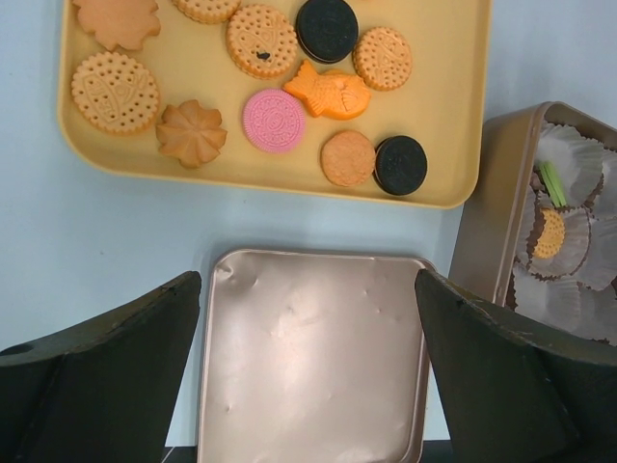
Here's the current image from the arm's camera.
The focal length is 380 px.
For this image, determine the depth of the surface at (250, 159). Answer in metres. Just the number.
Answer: 0.262
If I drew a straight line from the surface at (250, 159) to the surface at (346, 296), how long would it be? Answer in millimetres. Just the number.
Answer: 126
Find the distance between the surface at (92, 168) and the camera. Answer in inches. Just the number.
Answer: 9.0
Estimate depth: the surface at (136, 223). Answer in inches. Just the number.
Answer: 9.5
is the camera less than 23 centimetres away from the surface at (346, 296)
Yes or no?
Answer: no
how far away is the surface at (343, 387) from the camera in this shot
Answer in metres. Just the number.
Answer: 0.298
